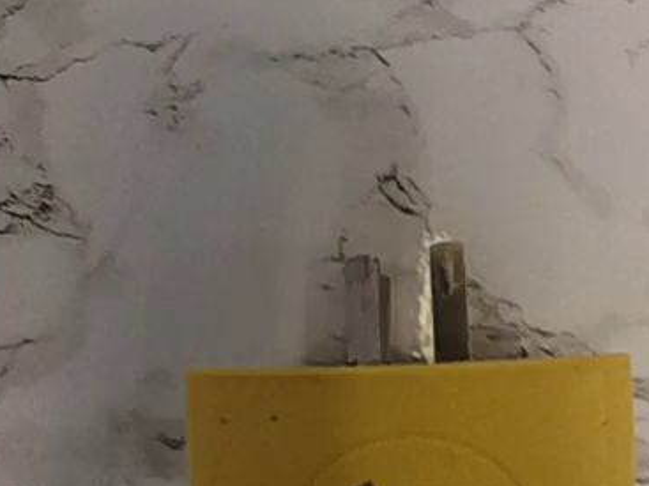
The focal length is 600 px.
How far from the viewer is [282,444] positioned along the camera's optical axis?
7.1cm

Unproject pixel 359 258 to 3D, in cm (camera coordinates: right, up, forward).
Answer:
(0.8, -0.4, 13.8)

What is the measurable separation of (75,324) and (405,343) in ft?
0.259

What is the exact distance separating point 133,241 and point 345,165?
0.178 feet

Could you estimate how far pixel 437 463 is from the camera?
0.220 ft

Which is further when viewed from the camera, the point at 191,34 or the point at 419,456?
the point at 191,34

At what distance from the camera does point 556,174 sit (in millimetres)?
143

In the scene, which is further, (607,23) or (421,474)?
(607,23)

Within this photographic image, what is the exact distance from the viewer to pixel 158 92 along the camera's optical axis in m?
0.146

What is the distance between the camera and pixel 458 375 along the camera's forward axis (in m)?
0.069

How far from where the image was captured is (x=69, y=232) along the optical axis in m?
0.139

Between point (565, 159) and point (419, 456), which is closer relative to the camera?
point (419, 456)

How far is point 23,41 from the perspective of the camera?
0.149 meters

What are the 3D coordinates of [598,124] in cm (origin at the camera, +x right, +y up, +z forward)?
(7.2, 3.2, 14.5)

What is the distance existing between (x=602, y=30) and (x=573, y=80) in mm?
21

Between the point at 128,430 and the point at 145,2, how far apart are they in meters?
0.110

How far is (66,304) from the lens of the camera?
0.136 metres

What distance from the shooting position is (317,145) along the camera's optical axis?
0.143 meters

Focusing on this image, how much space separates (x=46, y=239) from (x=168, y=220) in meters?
0.033

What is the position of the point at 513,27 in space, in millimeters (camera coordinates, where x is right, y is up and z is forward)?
(50, 59, 150)

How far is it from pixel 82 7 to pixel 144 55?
1.06 inches
